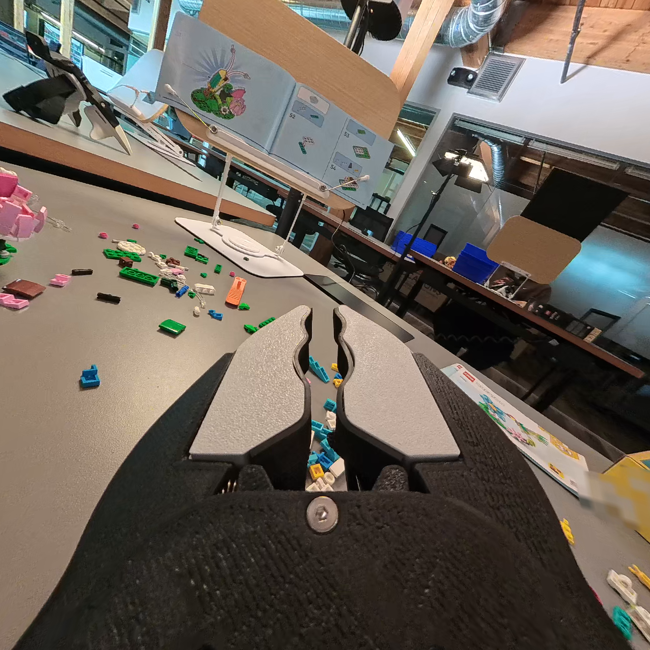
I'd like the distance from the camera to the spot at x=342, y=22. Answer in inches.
125.1
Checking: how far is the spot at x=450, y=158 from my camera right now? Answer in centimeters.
146.0
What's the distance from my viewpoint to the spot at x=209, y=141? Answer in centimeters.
44.7
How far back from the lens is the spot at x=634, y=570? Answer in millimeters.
239
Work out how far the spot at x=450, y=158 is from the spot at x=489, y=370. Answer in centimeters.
276.3
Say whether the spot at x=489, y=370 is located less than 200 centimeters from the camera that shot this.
Nope
